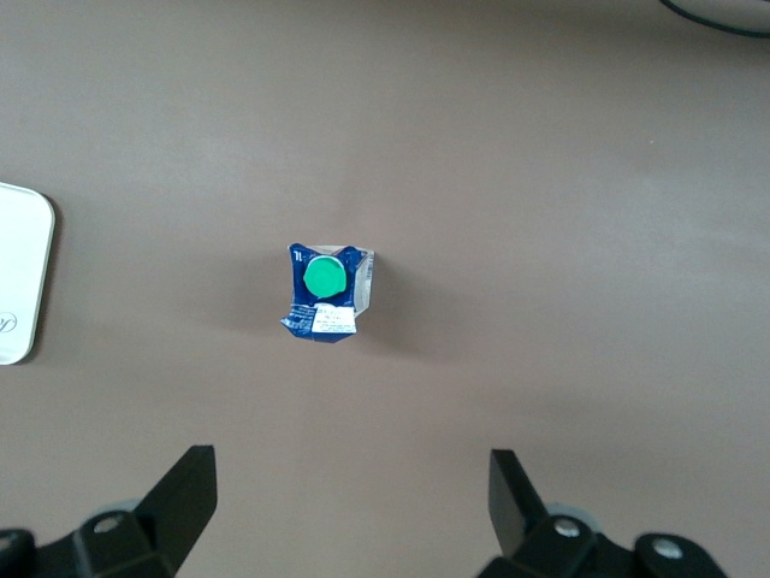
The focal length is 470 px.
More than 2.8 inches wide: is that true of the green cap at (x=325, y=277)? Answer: No.
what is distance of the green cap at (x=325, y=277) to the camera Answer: 14.8 inches.
